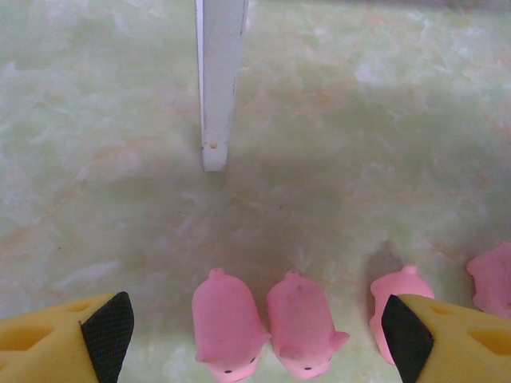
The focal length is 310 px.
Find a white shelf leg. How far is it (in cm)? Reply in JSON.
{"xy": [220, 17], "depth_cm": 8.3}
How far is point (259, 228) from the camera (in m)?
0.177
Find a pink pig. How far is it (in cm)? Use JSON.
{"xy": [306, 339], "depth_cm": 13.9}
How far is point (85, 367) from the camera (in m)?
0.070
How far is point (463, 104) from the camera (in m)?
0.233
